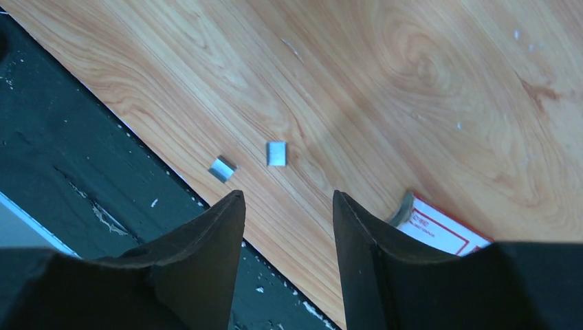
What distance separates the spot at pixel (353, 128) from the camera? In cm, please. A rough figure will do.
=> Close to 18 cm.
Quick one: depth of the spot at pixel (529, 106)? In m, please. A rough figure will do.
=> 0.17 m from the camera.
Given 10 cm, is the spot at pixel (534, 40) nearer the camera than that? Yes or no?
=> No
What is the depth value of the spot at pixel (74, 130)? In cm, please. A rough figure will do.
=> That's 21 cm.
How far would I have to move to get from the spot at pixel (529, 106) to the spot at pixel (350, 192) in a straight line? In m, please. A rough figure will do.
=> Close to 0.11 m.
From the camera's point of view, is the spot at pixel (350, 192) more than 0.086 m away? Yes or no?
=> Yes
